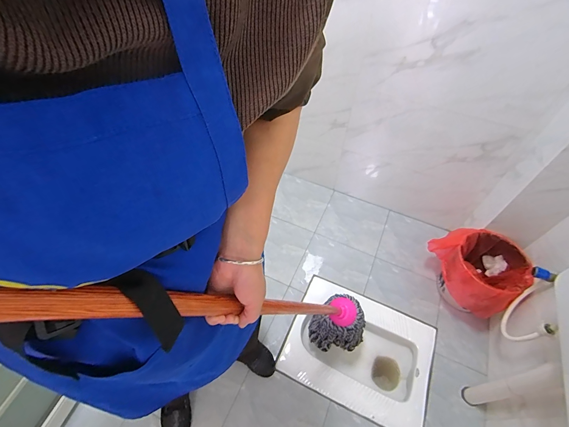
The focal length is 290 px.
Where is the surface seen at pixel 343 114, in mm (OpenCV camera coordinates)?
(235, -394, 1164)

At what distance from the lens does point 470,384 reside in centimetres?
96.2

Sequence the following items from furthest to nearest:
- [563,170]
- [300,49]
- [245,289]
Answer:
[563,170], [245,289], [300,49]

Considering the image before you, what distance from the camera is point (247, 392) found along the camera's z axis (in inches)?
37.97

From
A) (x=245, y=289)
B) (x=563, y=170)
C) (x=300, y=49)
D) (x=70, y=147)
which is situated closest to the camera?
(x=70, y=147)

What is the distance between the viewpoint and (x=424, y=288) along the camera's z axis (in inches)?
46.85

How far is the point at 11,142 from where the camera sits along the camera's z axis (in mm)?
106

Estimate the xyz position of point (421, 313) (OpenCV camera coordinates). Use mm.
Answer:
(528, 386, 1132)

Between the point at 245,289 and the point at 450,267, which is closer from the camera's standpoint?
the point at 245,289

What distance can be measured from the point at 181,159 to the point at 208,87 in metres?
0.039

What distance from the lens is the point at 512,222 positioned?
1.008m

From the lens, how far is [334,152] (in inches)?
52.02

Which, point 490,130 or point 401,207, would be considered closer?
point 490,130

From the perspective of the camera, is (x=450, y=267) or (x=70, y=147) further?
(x=450, y=267)

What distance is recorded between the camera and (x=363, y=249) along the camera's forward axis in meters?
1.305

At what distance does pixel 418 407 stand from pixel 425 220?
0.775 metres

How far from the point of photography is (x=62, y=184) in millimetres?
124

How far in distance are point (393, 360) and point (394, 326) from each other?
0.488ft

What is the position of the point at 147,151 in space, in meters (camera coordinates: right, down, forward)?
(-0.067, -0.030, 0.144)

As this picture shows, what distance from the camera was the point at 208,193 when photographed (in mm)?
187

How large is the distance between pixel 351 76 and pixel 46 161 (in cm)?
109.8

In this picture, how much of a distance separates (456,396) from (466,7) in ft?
3.816

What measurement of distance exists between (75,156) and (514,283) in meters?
1.212
